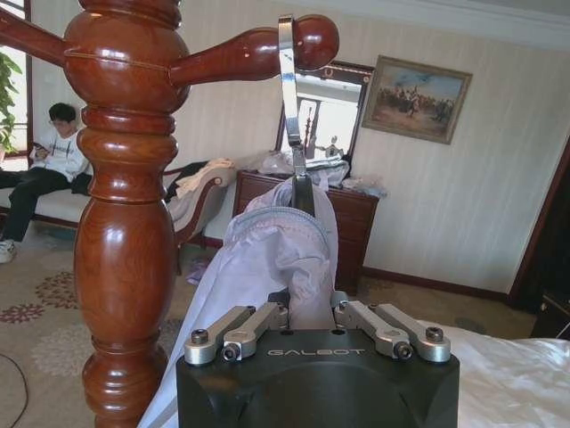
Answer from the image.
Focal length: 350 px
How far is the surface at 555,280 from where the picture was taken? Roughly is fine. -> about 321 centimetres
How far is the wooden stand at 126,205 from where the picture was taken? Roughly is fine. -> about 27 centimetres
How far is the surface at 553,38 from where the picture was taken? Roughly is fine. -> about 290 centimetres
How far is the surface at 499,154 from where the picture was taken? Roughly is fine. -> about 316 centimetres
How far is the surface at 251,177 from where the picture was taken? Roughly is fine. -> about 290 centimetres
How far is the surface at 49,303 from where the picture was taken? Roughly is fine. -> about 220 centimetres
